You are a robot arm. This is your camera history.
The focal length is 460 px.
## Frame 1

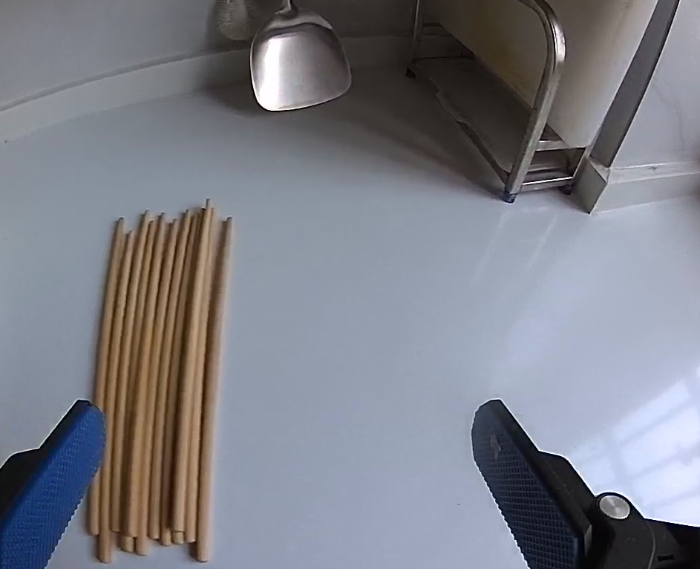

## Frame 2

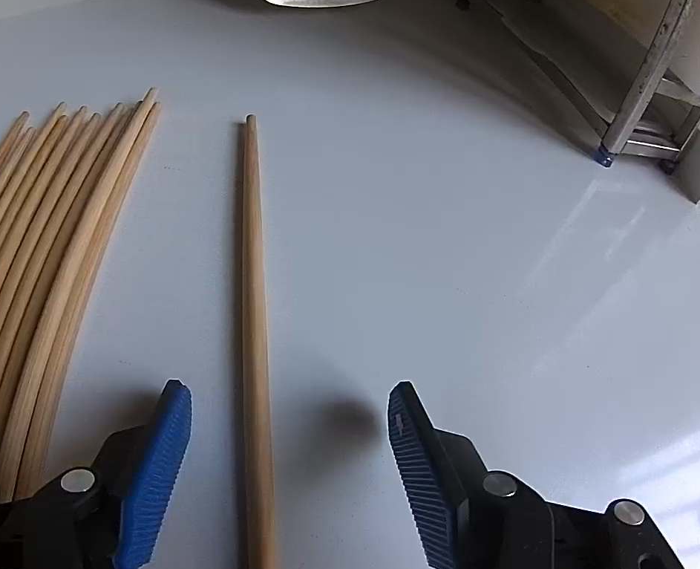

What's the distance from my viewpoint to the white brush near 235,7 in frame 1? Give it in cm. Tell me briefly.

Roughly 37.3 cm.

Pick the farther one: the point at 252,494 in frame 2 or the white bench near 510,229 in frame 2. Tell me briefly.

Probably the white bench near 510,229 in frame 2.

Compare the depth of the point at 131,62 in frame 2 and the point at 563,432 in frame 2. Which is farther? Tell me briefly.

The point at 131,62 in frame 2 is the farther one.

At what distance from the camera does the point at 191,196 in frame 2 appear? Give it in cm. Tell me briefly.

The point at 191,196 in frame 2 sits about 16.6 cm away.

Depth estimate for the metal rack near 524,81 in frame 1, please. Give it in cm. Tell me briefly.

Approximately 33.6 cm.

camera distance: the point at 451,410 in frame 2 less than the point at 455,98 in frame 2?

Yes

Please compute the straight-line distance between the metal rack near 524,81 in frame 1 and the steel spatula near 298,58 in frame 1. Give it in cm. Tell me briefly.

Approximately 19.9 cm.

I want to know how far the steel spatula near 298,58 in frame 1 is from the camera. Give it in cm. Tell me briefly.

37.6 cm.

